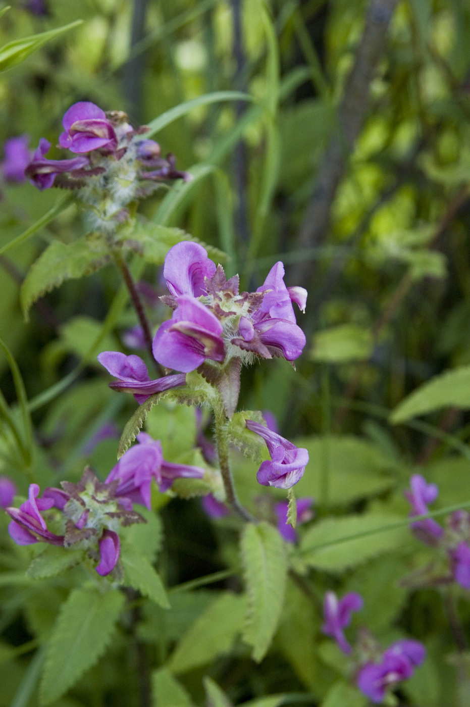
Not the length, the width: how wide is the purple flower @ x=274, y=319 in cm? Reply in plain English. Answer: It measures about 1.2 cm.
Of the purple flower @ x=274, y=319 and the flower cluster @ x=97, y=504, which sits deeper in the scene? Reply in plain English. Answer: That's the flower cluster.
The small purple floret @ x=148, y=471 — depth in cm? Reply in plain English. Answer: That's 22.4 cm.
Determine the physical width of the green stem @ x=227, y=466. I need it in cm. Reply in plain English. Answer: It measures about 0.2 cm.
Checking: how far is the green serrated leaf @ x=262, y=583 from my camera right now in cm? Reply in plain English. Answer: Maybe 22.9 cm.
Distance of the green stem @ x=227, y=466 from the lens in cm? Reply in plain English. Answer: It's about 22.3 cm away.
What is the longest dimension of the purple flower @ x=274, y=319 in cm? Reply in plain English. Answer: Maybe 1.9 cm.
